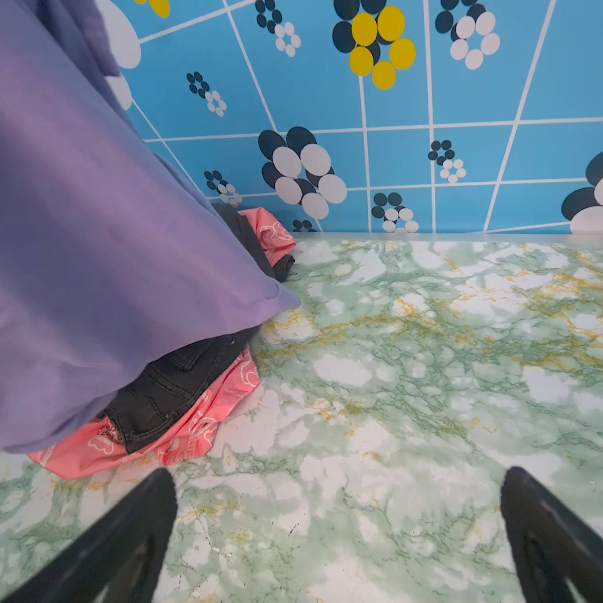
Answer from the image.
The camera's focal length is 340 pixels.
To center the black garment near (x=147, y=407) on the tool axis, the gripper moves 22 cm to the left and 21 cm down.
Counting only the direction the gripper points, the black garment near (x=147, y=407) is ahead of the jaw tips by 25 cm.
